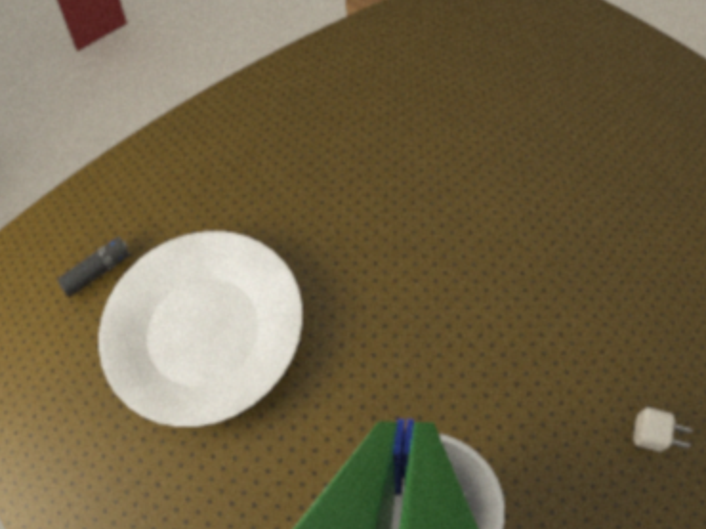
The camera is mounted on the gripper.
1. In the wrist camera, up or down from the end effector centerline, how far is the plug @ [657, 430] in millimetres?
135 mm down relative to the gripper axis.
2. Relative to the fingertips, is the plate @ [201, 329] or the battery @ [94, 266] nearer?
Looks like the plate.
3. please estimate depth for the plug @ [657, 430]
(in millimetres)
Roughly 364 mm from the viewpoint.
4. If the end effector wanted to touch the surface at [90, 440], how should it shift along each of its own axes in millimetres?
Head 261 mm left, 141 mm down and 177 mm forward.
